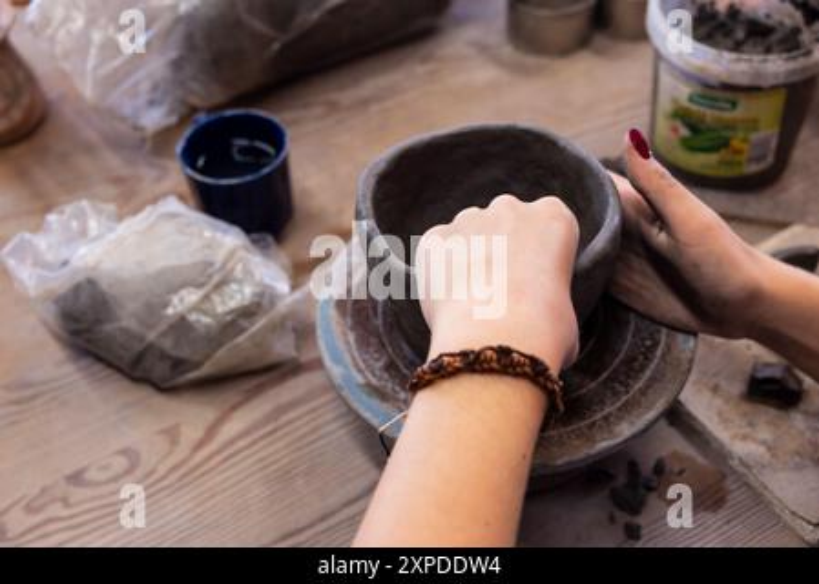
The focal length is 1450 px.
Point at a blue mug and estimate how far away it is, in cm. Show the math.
Location: (239, 168)
Opposite edges: (205, 114), (279, 234)
Apparent span = sqrt((279 - 205)^2 + (234 - 114)^2) = 141 px
True span ≈ 10.2 cm
Depth = focal length * true span / apparent span = 1450 * 10.2 / 141 = 104.9 cm
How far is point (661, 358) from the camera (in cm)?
87.3
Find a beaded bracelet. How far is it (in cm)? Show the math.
Location: (491, 365)
Opposite edges: (418, 367), (562, 384)
Apparent span = sqrt((562 - 418)^2 + (384 - 367)^2) = 145 px
True span ≈ 7.4 cm
Depth = focal length * true span / apparent span = 1450 * 7.4 / 145 = 74.0 cm
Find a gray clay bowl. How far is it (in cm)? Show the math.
Location: (475, 183)
Opposite edges: (363, 227), (613, 185)
Apparent span = sqrt((613 - 363)^2 + (227 - 185)^2) = 254 px
True span ≈ 15.7 cm
Depth = focal length * true span / apparent span = 1450 * 15.7 / 254 = 89.6 cm
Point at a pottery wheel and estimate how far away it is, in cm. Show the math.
Location: (595, 382)
Opposite edges: (325, 364), (679, 389)
Apparent span = sqrt((679 - 325)^2 + (389 - 364)^2) = 355 px
True span ≈ 21.3 cm
Depth = focal length * true span / apparent span = 1450 * 21.3 / 355 = 87.0 cm
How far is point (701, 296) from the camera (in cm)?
86.5
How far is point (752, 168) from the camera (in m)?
1.061
